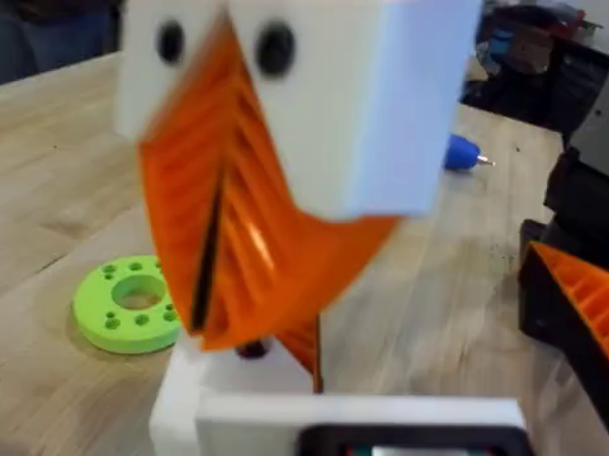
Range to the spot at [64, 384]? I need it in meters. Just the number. 0.301
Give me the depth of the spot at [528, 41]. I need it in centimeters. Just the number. 174.8
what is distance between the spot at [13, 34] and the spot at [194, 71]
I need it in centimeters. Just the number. 133.4
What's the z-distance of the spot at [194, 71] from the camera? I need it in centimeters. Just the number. 12.7
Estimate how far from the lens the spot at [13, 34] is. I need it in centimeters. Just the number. 117.2
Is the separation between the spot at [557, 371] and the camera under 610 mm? Yes
